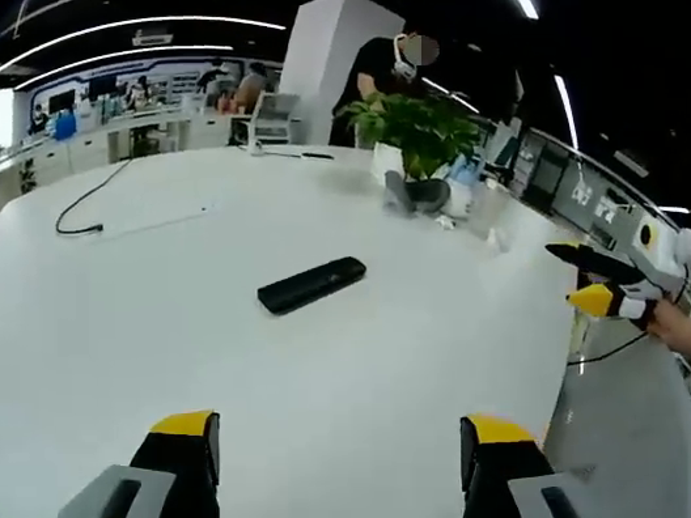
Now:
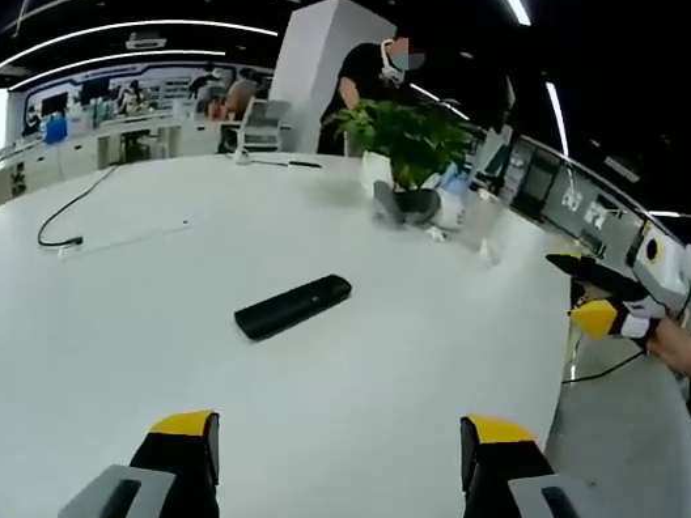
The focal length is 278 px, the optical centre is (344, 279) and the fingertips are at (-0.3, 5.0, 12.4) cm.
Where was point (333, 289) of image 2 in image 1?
[348, 270]
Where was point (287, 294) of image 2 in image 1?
[305, 274]
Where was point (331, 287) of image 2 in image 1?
[347, 268]
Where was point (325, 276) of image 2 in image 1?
[341, 258]
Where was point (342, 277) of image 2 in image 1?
[357, 259]
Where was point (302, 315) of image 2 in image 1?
[320, 292]
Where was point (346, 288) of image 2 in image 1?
[360, 269]
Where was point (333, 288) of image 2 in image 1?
[348, 269]
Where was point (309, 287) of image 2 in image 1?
[326, 267]
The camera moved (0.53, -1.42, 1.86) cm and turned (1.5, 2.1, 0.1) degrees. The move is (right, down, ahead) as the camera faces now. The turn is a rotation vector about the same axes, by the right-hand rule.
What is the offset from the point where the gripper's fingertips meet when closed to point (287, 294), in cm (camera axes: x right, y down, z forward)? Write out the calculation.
In image 1: (305, 274)
Lens distortion: small
Without the rotation = (305, 274) rotated by (-1.5, -2.1, -0.1) degrees = (295, 281)
Shift in y = 281 - 294 = -13 px
Pixels from centre = 281 - 279 = 2 px
Depth = (focal length * move down - pixels from centre * move ahead) / shift = (278 * (-1.42) - 2 * 1.86) / (-13) = (-394.76 - 3.72) / (-13) = -398.48 / (-13) = 30.7 cm
Right of the camera: about -6.5 cm
Down from the camera: about 1.7 cm
From the fingertips = (right, down, depth) - fingertips = (-6.5, 1.7, 30.7) - (-0.3, 5.0, 12.4) = (-6.2, -3.3, 18.3) cm
Between the fingers? no
